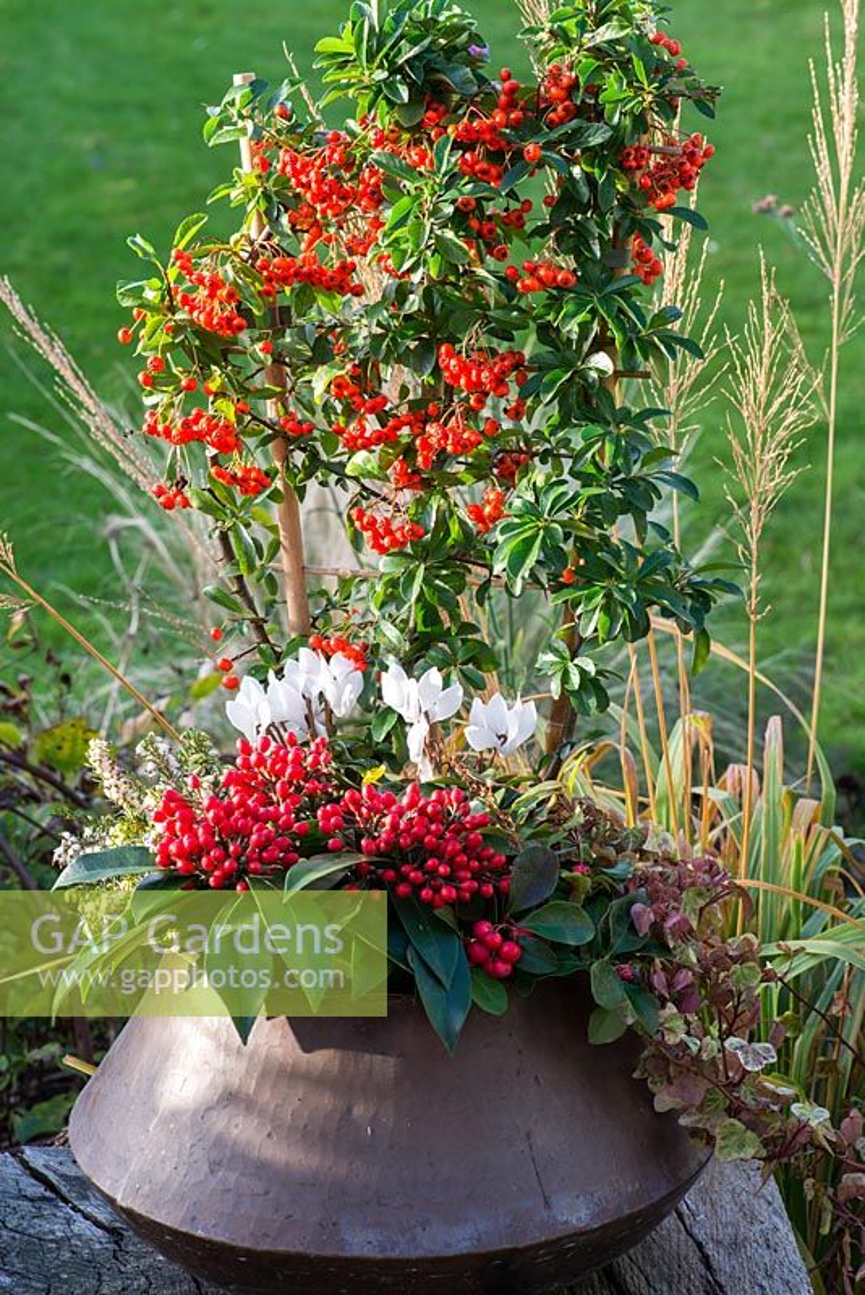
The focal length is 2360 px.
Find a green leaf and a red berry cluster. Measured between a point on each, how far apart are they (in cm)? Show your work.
Green leaf: pixel (443, 996), depth ≈ 129.6 cm
Red berry cluster: pixel (418, 844), depth ≈ 134.3 cm
Difference in the image plane ≈ 8.1 cm
Depth difference = 134.3 − 129.6 = 4.7 cm
Straight-line distance = √(difference in the image plane² + depth difference²) = √(8.1² + 4.7²) = 9.4 cm
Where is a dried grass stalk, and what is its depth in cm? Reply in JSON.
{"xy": [762, 450], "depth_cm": 172.9}
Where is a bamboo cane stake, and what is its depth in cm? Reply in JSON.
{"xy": [279, 455], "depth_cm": 165.9}
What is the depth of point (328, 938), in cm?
130.4
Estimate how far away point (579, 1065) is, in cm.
135.2
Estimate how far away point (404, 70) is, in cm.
150.7
